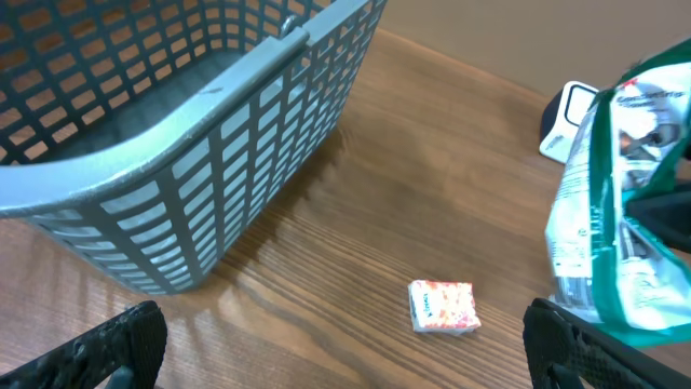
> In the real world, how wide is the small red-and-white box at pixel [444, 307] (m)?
It's about 0.073 metres across.
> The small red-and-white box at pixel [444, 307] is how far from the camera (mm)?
It's 390 millimetres away.
